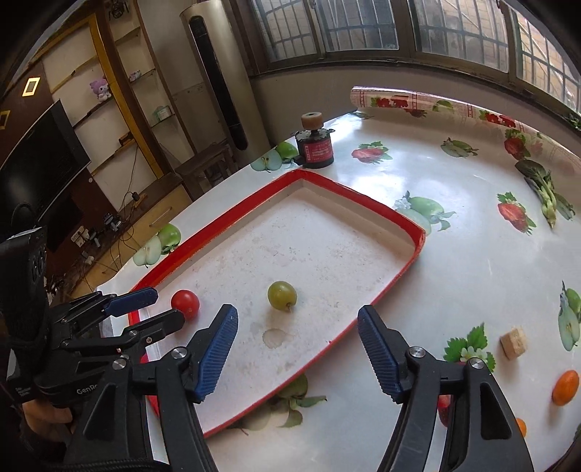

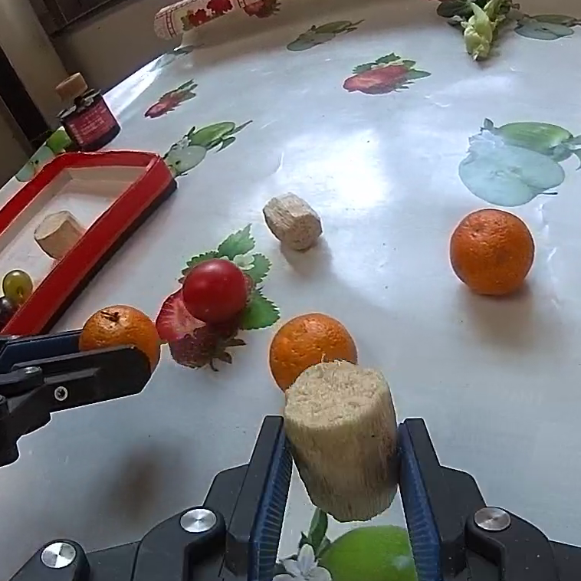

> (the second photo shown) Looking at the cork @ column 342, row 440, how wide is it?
2.6 cm
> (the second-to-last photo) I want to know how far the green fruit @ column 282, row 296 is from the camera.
19.0 cm
